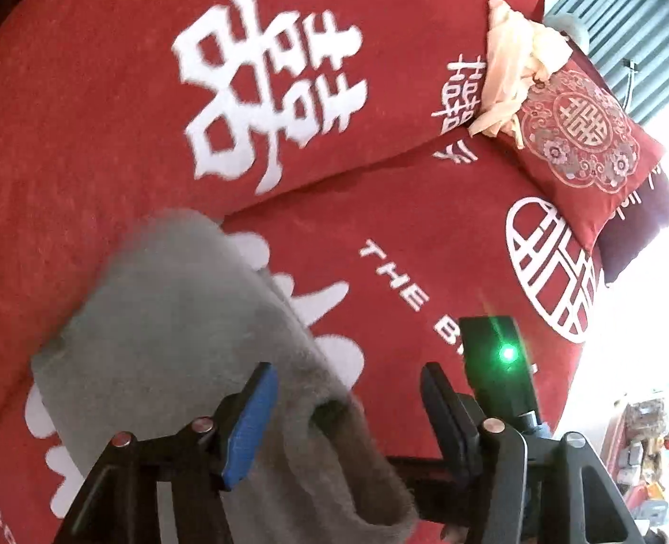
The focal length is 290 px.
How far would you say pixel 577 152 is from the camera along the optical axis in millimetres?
392

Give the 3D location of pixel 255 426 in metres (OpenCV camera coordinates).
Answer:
(-0.030, 0.056, 0.094)

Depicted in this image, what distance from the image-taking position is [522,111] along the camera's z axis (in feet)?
1.415

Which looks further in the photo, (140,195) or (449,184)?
(449,184)

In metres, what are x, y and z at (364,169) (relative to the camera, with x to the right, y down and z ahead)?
(0.039, -0.136, 0.368)

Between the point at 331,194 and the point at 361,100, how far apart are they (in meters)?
0.120

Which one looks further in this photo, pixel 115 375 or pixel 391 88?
pixel 391 88

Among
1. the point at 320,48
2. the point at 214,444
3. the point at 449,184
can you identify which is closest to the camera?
the point at 214,444

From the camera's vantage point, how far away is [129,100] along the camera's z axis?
11.8cm

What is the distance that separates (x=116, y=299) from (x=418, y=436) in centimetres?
28.3

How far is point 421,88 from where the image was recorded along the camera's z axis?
0.306 meters

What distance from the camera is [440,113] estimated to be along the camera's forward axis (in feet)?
1.204

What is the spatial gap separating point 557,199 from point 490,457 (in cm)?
59.0

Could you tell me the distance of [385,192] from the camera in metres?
0.365

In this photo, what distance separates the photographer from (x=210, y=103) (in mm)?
161

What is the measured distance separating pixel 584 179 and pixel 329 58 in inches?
20.96

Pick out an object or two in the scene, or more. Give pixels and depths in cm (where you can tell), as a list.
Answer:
- fuzzy grey fleece garment (180, 347): 17.2 cm
- crumpled cream cloth (512, 61)
- dark red embroidered cushion (584, 142)

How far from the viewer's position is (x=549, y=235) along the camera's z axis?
41.9 centimetres
